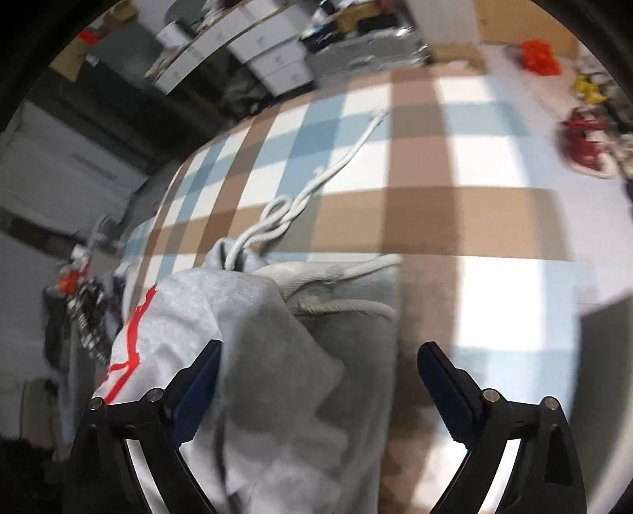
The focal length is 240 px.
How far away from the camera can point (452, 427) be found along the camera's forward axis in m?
0.07

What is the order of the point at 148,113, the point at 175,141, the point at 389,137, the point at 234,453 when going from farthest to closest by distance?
the point at 175,141, the point at 148,113, the point at 389,137, the point at 234,453

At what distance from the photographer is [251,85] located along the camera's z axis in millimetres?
1106

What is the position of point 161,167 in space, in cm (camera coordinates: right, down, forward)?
(-154.1, -99.9, 182.9)

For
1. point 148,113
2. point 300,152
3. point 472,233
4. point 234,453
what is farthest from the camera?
point 148,113

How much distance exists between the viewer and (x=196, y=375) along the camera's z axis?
0.251 feet

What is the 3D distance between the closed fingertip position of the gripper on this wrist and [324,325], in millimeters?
38

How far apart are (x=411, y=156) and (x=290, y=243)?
0.14 metres

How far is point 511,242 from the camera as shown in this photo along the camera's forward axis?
13.4 centimetres

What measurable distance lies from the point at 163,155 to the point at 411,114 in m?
2.25

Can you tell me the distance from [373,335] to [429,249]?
0.08 metres

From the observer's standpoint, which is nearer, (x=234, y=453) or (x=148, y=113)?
(x=234, y=453)

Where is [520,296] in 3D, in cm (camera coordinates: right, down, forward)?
(12.9, 1.7, 11.9)

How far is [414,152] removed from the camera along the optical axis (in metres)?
0.20

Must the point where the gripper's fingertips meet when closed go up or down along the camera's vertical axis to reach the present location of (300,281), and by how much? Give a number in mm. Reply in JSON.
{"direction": "up", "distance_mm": 28}

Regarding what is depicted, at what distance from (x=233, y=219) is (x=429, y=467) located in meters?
0.33

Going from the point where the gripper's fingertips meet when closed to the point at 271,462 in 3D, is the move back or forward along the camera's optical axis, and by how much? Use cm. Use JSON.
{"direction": "back", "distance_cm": 4.1}

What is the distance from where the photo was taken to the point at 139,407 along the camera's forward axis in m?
0.05

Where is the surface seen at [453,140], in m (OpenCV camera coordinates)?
(0.126, -0.124, 0.184)

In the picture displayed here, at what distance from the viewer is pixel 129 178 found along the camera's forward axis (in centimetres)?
193.8

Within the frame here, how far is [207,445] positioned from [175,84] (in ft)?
5.50

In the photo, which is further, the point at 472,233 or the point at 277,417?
the point at 472,233

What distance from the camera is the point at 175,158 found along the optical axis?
1715mm

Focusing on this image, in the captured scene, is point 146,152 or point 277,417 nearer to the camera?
point 277,417

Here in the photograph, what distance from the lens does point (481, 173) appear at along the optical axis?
16.1 cm

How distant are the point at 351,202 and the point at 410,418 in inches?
7.28

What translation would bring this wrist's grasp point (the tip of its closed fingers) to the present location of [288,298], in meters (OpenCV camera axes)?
(-0.026, -0.016, 0.053)
